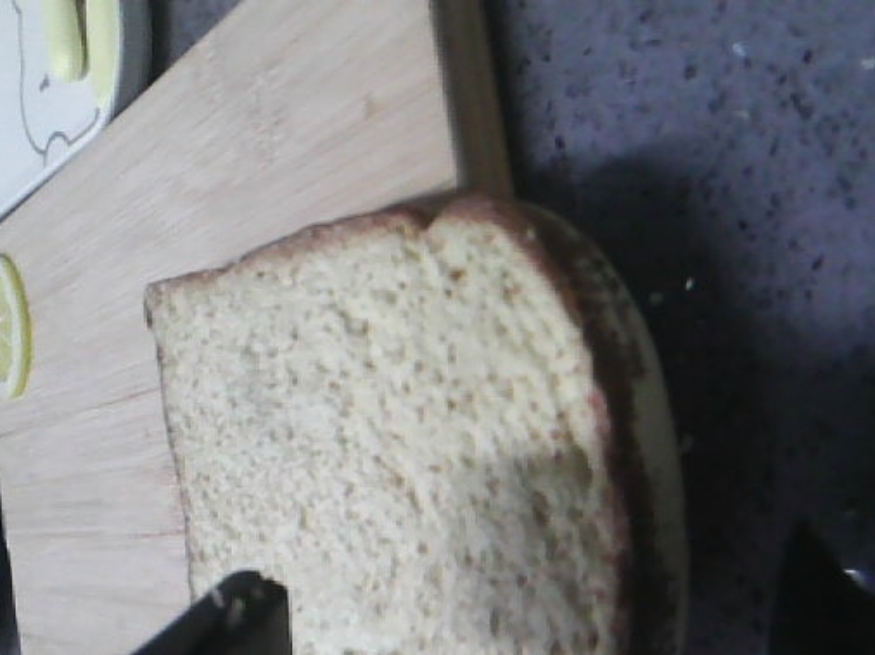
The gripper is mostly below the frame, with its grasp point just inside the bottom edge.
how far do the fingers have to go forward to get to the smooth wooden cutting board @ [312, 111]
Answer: 111 millimetres from the fingertips.
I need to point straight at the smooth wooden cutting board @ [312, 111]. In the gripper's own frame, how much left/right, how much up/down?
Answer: Go 49 millimetres to the left and 63 millimetres up.
